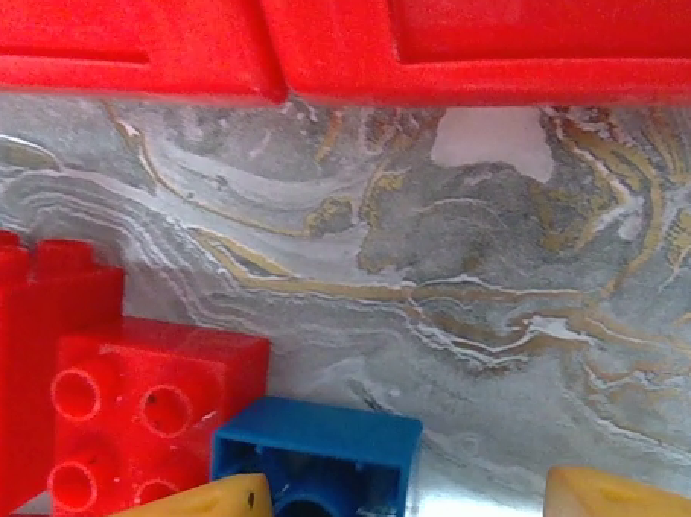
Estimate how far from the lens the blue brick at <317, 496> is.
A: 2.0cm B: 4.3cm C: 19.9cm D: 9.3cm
D: 9.3cm
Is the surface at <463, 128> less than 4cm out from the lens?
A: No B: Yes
A: No
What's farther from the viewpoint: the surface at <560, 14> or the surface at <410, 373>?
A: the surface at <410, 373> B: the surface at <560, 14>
A: the surface at <410, 373>
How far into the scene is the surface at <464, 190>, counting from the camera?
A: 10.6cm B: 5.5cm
A: 10.6cm
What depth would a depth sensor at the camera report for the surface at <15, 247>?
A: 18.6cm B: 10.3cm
B: 10.3cm
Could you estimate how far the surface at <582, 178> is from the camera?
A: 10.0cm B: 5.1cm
A: 10.0cm
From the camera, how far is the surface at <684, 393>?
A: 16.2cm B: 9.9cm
B: 9.9cm
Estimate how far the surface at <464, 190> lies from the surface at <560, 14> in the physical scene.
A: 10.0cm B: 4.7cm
B: 4.7cm
